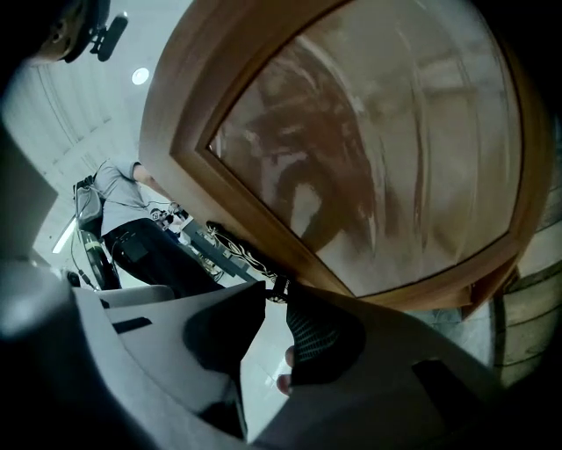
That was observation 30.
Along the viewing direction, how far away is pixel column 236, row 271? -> I'd estimate 40.6 inches.
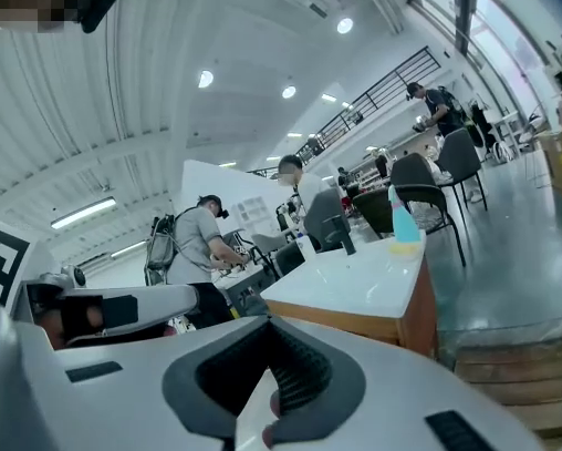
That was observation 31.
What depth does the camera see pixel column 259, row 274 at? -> About 56.3 inches.
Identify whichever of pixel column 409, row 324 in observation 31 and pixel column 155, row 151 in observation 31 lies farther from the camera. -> That's pixel column 155, row 151 in observation 31.
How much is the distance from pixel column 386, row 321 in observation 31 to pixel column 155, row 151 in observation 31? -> My estimate is 119.4 inches.
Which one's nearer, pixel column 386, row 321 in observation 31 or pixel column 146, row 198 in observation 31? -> Pixel column 386, row 321 in observation 31 is closest.
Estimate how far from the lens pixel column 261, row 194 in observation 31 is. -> 193.0 inches, roughly.
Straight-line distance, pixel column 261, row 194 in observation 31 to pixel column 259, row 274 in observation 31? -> Straight line: 147.6 inches.
